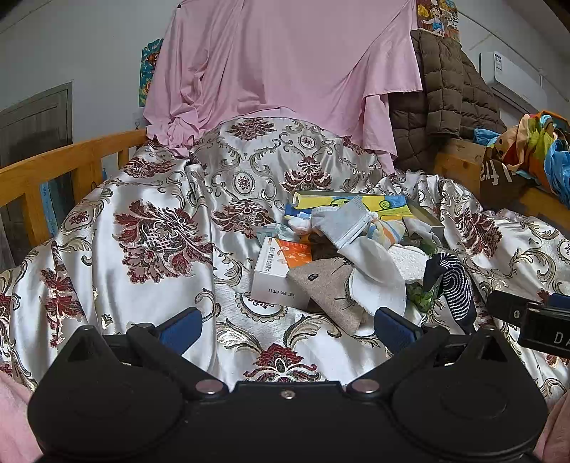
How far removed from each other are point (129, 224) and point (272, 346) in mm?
248

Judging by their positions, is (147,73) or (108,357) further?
(147,73)

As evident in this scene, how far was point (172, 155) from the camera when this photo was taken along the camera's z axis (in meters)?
0.749

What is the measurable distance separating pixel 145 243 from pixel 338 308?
0.255m

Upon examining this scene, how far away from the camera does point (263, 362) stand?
0.244 m

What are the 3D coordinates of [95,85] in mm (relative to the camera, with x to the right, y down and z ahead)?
(-1063, -884, 975)

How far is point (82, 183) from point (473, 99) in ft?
4.550

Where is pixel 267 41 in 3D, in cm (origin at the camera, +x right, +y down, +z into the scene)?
(-10.0, -96.2, 98.4)

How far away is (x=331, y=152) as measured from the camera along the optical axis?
32.72 inches

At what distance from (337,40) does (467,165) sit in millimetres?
887

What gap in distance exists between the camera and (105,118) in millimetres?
1075

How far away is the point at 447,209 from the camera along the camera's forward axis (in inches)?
24.17

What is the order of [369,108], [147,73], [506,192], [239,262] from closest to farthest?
1. [239,262]
2. [506,192]
3. [369,108]
4. [147,73]

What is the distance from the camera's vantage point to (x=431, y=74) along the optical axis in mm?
759

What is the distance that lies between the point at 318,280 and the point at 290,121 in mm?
786

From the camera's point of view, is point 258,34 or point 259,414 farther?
point 258,34

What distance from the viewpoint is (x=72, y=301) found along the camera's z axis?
0.659 feet

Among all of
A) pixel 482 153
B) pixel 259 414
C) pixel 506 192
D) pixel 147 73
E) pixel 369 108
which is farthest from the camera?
pixel 147 73

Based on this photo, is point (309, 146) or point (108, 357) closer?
point (108, 357)

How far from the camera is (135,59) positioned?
968 mm

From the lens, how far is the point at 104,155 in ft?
1.838

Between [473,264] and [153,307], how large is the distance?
50.2 centimetres

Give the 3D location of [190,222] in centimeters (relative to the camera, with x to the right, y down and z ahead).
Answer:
(-16.6, -3.9, 42.9)
